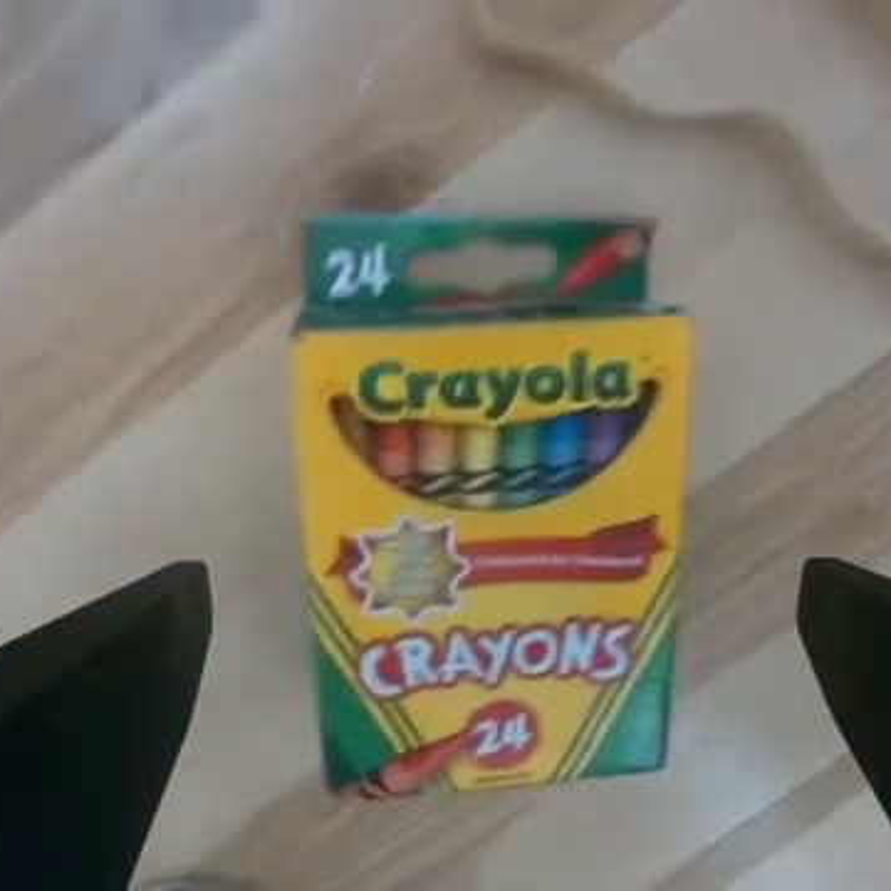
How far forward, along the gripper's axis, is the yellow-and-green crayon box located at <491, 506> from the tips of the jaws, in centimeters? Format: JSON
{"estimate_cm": 3.5}
